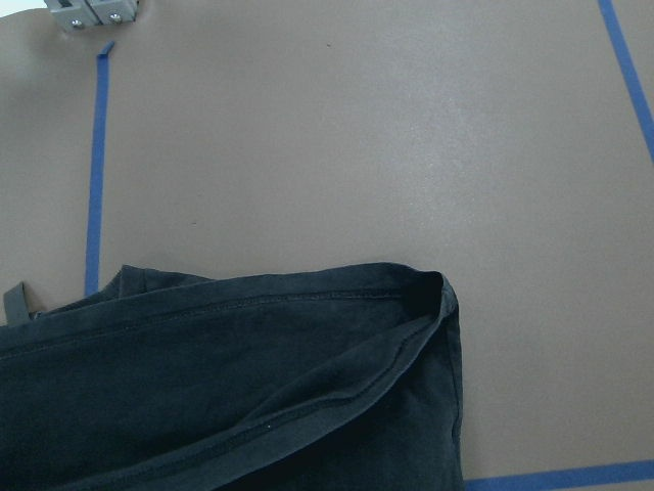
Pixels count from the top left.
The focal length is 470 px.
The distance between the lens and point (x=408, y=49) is 14.5in.
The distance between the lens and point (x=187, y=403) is 11.8in.
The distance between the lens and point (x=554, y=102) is 13.5in.
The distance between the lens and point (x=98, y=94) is 15.0in.
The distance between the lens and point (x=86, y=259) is 13.3in.
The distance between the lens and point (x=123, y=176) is 14.0in.
